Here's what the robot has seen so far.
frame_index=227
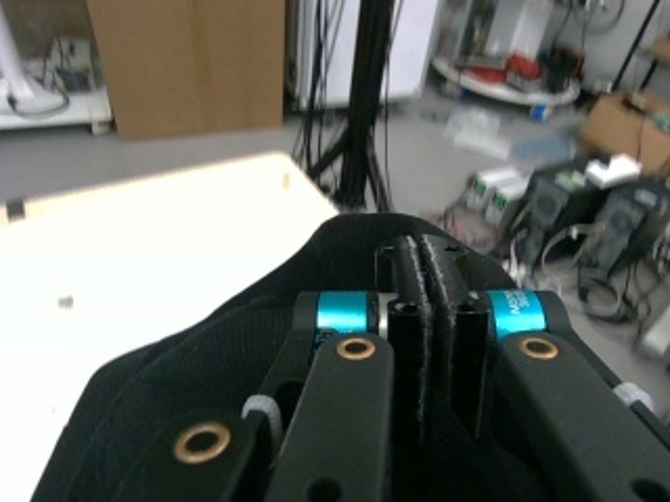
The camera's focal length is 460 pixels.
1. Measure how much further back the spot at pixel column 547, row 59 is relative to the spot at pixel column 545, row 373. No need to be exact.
293 centimeters
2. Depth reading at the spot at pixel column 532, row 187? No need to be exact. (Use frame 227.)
158 centimeters
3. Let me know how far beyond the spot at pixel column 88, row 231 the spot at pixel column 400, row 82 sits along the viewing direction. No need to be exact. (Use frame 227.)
179 centimeters
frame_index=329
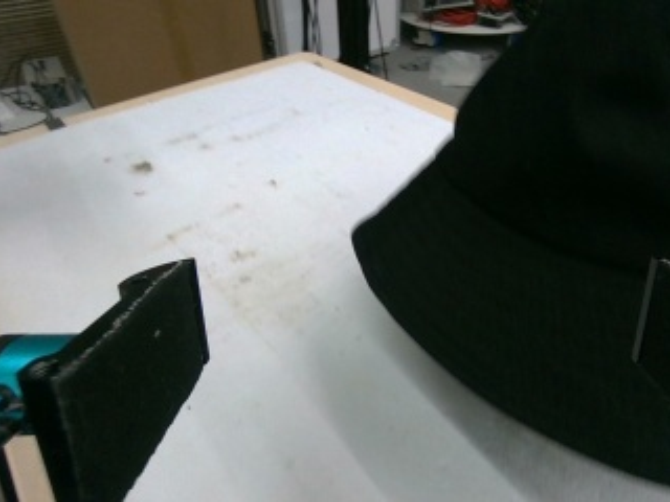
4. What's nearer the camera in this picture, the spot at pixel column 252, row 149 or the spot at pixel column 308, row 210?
The spot at pixel column 308, row 210
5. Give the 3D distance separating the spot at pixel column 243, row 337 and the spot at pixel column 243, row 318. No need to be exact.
2 centimeters
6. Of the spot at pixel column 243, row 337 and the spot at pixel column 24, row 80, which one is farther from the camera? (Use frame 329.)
The spot at pixel column 24, row 80
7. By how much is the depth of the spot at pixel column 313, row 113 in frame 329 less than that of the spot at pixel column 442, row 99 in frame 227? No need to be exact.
224 centimeters
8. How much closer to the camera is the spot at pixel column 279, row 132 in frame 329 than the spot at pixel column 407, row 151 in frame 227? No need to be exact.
174 centimeters
